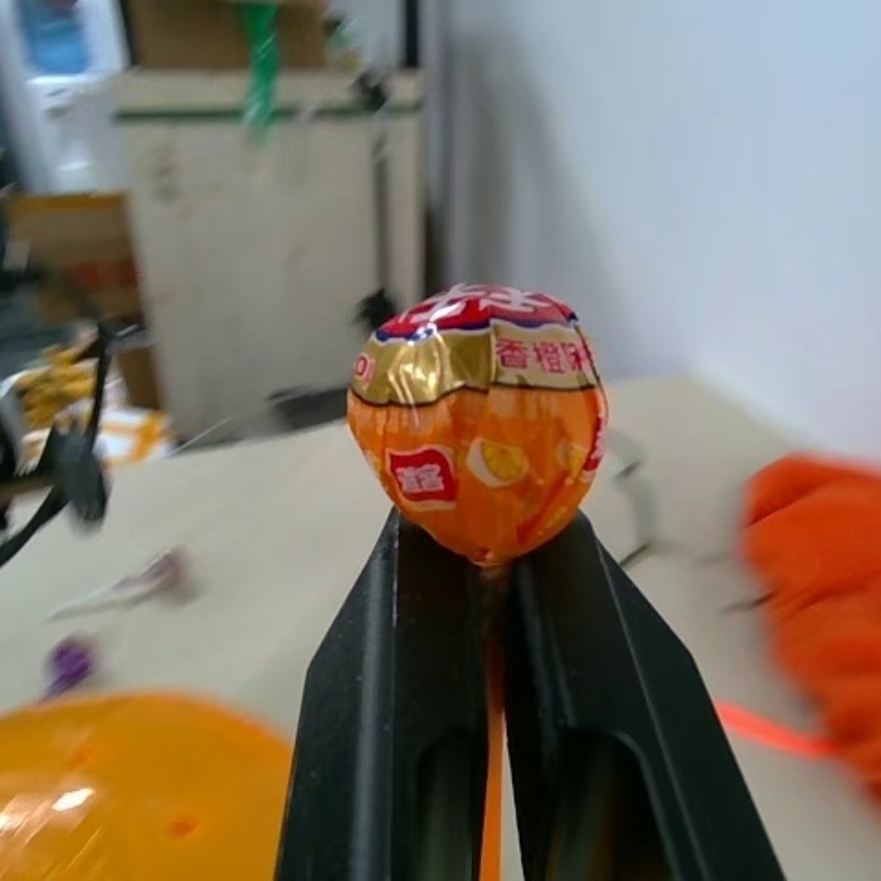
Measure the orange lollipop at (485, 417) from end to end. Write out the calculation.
Real span: about 2.8 cm
Opposite edges: (426, 300), (546, 539)
Span in pixels = sqrt((546 - 426)^2 + (539 - 300)^2) = 267 px
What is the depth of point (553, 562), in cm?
7.1
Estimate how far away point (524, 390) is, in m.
0.07
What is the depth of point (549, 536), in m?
0.07
